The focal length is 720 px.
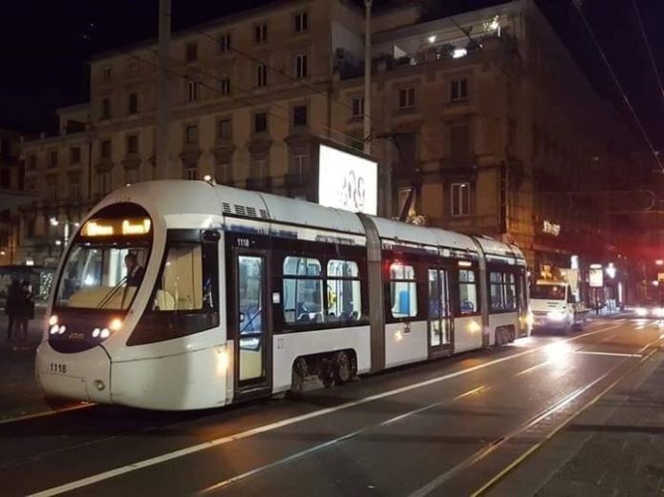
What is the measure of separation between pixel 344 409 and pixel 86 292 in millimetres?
4029

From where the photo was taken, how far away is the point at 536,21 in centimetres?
4630

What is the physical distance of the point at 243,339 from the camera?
9.91 meters

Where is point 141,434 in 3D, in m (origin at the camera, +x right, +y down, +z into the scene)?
(-2.30, 2.26, 8.73)

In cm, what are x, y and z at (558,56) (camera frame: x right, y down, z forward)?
(1613, -1368, 5133)

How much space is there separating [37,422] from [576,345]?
1758 centimetres

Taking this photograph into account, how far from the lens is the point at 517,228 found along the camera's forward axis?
43149mm

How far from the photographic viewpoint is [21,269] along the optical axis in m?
46.5

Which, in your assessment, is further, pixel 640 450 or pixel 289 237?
pixel 289 237

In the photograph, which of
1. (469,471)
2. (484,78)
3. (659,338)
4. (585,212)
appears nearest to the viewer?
(469,471)

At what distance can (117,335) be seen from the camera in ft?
28.2

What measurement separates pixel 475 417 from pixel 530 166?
3694 centimetres

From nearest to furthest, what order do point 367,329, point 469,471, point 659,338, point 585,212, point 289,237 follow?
1. point 469,471
2. point 289,237
3. point 367,329
4. point 659,338
5. point 585,212

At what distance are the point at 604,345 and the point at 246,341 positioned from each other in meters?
16.3

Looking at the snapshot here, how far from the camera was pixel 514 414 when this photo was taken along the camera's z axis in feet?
34.1

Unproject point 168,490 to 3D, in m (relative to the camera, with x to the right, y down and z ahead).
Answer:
(-1.42, 2.11, 6.27)

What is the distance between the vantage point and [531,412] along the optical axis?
34.7ft

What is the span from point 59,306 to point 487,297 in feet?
40.6

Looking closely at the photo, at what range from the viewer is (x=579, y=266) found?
55893mm

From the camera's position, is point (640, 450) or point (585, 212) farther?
point (585, 212)

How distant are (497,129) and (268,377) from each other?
3465cm

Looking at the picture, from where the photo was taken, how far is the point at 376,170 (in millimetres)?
25296
